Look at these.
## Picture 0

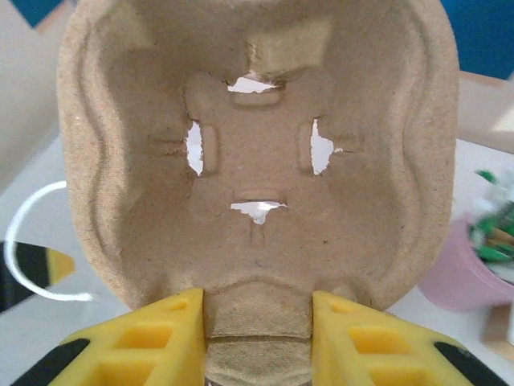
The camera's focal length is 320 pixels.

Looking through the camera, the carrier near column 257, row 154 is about 12.3 centimetres away.
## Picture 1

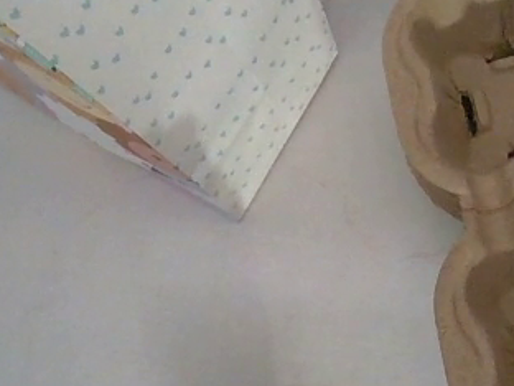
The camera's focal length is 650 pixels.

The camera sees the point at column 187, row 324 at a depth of 35.0 centimetres.
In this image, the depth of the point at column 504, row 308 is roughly 25.6 centimetres.
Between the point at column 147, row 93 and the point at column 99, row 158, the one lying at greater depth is the point at column 99, row 158.
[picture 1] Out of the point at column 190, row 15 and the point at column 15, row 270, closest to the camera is the point at column 190, row 15.
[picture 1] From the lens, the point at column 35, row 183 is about 41.5 centimetres away.
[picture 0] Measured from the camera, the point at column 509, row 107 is 49.7 centimetres away.
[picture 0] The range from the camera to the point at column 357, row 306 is 7.9 centimetres.
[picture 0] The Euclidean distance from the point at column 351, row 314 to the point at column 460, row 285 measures 37.7 centimetres.
